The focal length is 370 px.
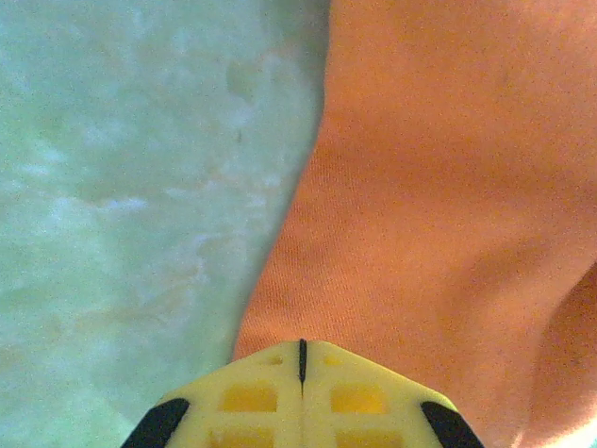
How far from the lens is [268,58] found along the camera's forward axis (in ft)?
0.554

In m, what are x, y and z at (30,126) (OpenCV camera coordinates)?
(-0.103, -0.037, 0.141)

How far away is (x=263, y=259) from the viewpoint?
0.159 meters

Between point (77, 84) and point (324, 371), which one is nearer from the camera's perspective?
point (324, 371)

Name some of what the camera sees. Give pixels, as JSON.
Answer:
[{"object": "trousers", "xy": [450, 186]}]

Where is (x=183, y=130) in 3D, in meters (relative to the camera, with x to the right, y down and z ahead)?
(-0.049, -0.039, 0.156)

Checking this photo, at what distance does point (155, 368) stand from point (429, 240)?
12.7 centimetres

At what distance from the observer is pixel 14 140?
13.9 centimetres

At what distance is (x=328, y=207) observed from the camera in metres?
0.164

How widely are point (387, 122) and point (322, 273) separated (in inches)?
2.87

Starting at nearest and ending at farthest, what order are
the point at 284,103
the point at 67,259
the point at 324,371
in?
the point at 324,371, the point at 67,259, the point at 284,103

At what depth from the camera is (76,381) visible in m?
0.137

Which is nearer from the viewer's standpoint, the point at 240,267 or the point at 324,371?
the point at 324,371

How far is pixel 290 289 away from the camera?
158 millimetres

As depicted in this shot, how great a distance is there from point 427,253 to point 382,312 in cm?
3.4

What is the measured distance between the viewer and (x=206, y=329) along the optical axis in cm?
15.0

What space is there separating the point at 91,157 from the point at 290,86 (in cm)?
9.0

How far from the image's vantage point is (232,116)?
0.531 ft
